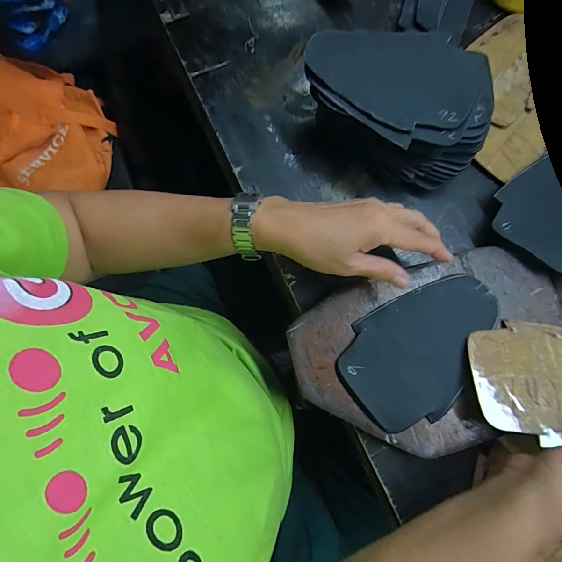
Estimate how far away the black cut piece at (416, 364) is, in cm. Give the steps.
Edges: (350, 397), (496, 299)
Real span ≈ 16.7 cm
Span in pixels = √((496 − 350)² + (397 − 299)²) = 176 px
Focal length ≈ 340 px
Distance = focal length × real span / span in pixels = 340 × 16.7 / 176 = 32.3 cm
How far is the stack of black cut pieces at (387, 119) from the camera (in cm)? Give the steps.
Edges: (309, 90), (493, 90)
Real span ≈ 19.0 cm
Span in pixels = 493 − 309 = 184 px
Distance = focal length × real span / span in pixels = 340 × 19.0 / 184 = 35.1 cm
